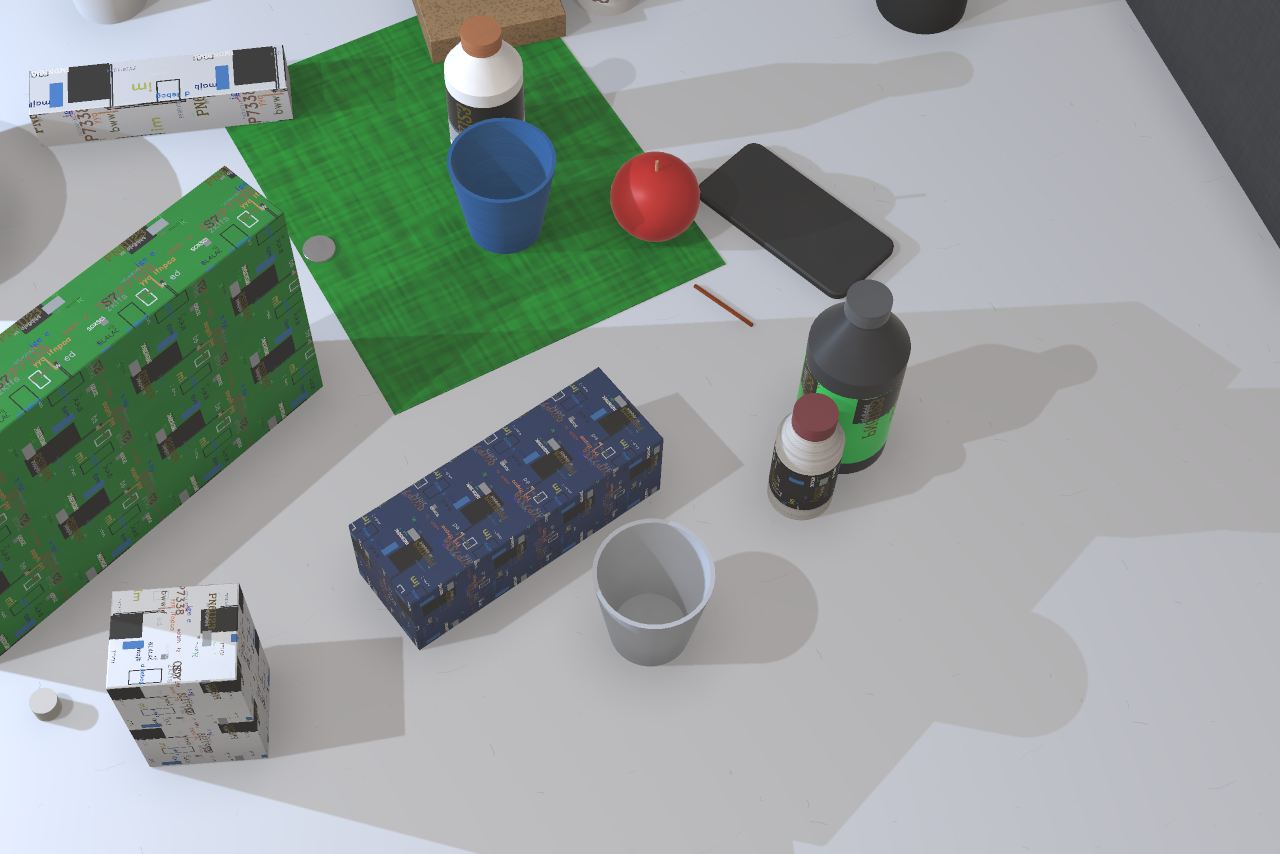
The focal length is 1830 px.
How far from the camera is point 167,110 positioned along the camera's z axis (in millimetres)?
1418

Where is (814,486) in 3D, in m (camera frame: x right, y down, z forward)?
(0.118, 0.040, 1.236)

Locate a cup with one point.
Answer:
(652, 588)

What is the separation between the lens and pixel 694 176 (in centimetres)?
137.2

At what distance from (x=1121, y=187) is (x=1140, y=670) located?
1.356 feet

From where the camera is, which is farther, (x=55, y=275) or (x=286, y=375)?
(x=55, y=275)

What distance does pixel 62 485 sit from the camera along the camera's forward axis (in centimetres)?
114.3

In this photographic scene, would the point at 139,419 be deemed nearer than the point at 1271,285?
Yes

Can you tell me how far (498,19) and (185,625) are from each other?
2.015ft

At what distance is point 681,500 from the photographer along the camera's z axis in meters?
1.283

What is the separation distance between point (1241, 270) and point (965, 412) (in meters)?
0.260

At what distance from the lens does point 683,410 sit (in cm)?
132.1

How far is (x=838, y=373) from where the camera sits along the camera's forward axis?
119.7 centimetres

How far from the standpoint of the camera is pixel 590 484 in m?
1.206

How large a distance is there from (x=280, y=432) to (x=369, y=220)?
196 mm

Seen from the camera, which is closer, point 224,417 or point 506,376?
point 224,417

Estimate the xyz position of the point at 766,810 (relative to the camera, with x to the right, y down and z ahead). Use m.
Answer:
(0.081, 0.245, 1.167)

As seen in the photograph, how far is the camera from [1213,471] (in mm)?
1306
